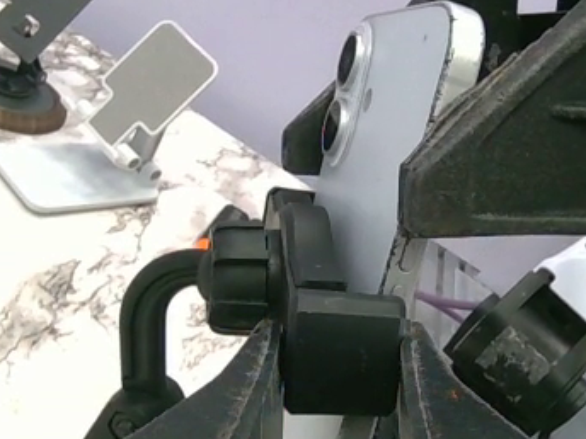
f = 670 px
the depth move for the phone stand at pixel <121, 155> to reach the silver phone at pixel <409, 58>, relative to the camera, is closer
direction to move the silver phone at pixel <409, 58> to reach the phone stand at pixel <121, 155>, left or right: left
